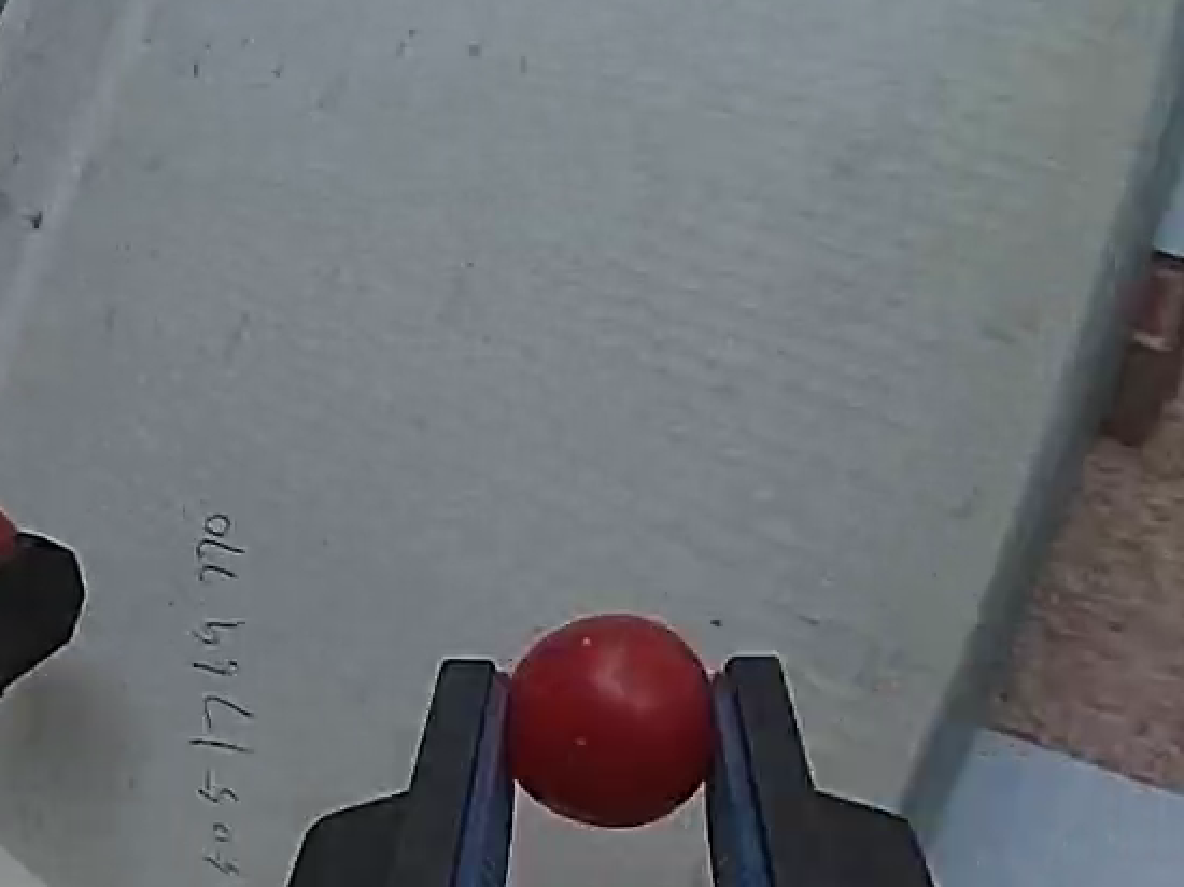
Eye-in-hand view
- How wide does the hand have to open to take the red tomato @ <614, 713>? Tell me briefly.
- roughly 1.8 centimetres
